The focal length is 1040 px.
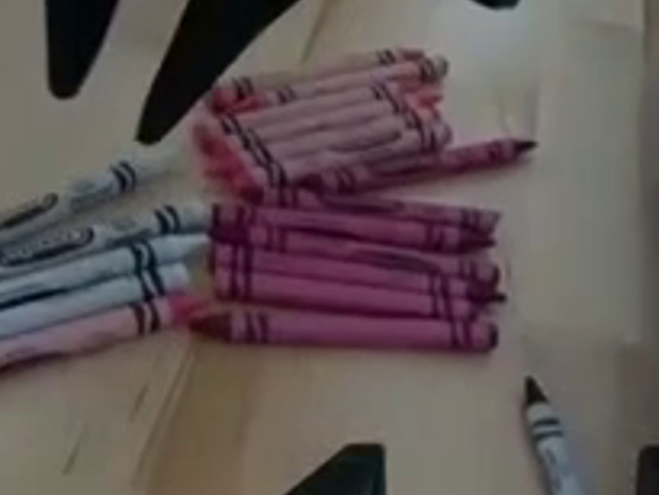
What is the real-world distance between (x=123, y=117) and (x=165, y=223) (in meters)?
0.05

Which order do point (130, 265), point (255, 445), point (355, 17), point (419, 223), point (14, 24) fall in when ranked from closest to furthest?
point (255, 445), point (130, 265), point (419, 223), point (14, 24), point (355, 17)

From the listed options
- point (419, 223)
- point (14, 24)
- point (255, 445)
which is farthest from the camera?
point (14, 24)

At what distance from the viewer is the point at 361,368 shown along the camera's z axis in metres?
0.30

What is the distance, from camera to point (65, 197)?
0.33m

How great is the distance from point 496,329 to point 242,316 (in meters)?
0.08

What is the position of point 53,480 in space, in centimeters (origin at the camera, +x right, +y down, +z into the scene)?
(-6.7, 5.7, 25.9)

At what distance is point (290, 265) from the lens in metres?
0.32

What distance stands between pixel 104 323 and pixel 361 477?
20.8 centimetres

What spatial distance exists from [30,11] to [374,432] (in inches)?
8.20

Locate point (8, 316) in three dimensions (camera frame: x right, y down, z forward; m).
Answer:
(-0.086, 0.019, 0.289)

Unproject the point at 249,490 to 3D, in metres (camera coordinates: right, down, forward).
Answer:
(-0.020, 0.062, 0.265)

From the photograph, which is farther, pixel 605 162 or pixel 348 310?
pixel 605 162

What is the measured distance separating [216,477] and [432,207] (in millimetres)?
121

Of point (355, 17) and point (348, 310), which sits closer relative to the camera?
point (348, 310)

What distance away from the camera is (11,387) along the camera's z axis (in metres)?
0.28

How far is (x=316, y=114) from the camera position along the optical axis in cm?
36.6

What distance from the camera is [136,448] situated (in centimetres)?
26.9

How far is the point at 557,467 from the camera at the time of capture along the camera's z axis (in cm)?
27.9

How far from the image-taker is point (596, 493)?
28.2 centimetres

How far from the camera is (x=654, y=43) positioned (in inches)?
17.86

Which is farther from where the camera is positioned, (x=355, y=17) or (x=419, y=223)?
(x=355, y=17)

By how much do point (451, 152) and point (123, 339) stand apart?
0.14m
